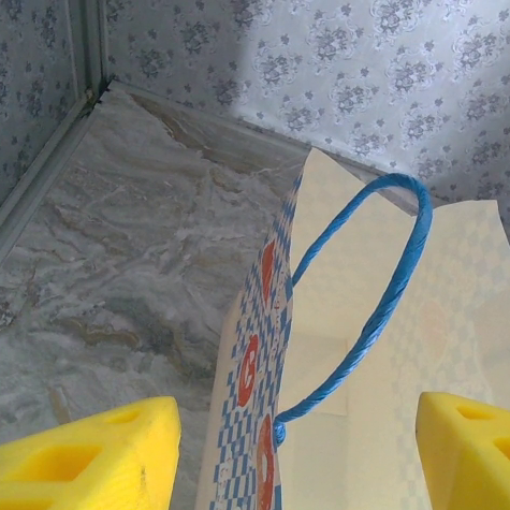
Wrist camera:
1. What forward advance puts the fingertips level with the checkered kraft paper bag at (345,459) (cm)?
Approx. 24.1 centimetres.
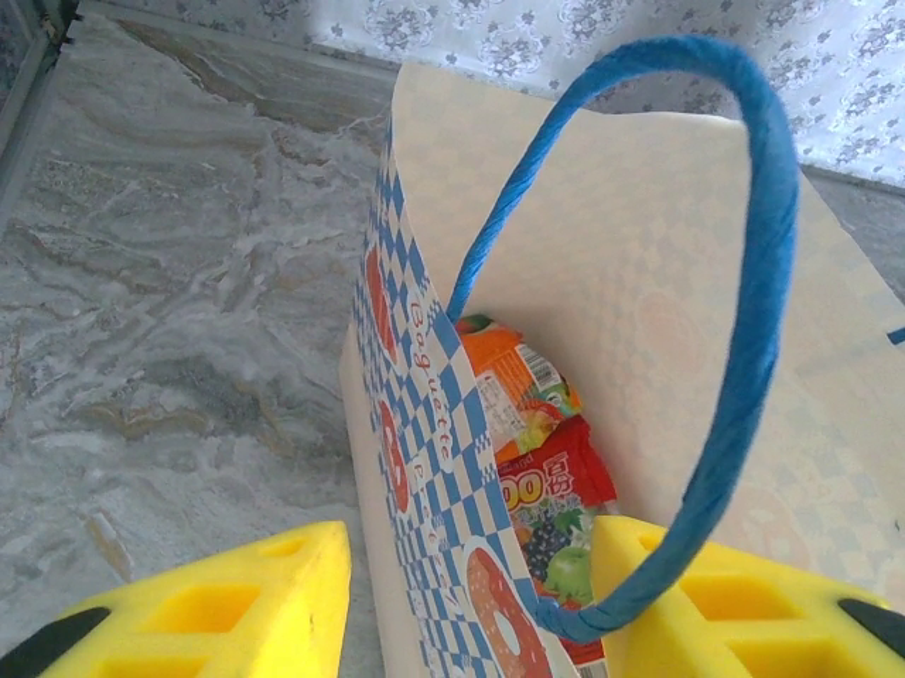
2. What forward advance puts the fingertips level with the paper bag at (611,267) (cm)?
Approx. 25.1 centimetres.
